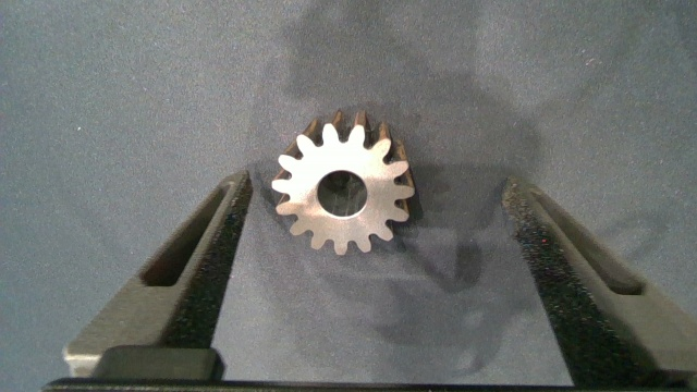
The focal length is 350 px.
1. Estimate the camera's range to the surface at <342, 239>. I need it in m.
I'd estimate 0.113 m.
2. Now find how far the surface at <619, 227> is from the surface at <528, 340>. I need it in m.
I get 0.062 m.
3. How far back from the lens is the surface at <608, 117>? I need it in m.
Around 0.118 m.
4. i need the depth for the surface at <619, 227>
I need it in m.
Roughly 0.134 m.
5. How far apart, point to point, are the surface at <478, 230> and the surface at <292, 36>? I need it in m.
roughly 0.097 m
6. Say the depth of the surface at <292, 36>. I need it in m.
Maybe 0.113 m.
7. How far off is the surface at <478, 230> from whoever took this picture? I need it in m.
0.137 m, roughly.
